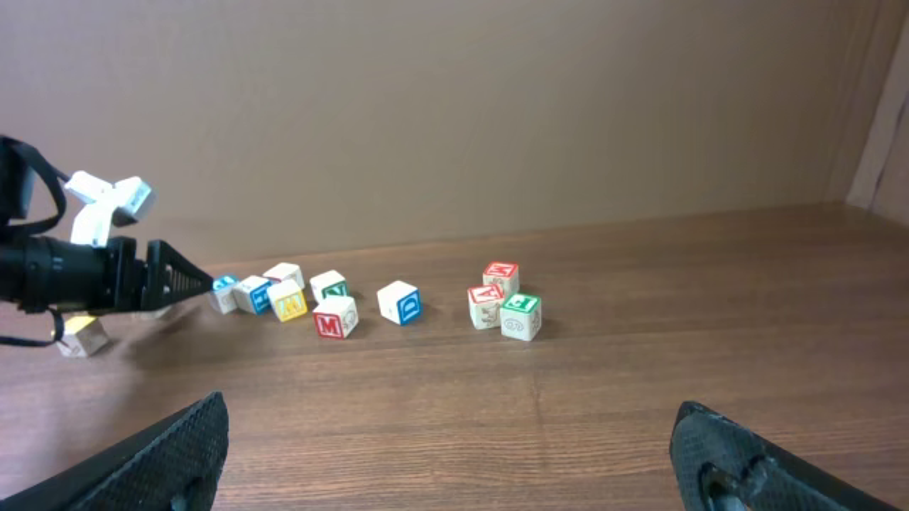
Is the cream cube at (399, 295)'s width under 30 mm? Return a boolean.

False

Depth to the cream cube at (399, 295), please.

Its depth is about 457 mm.

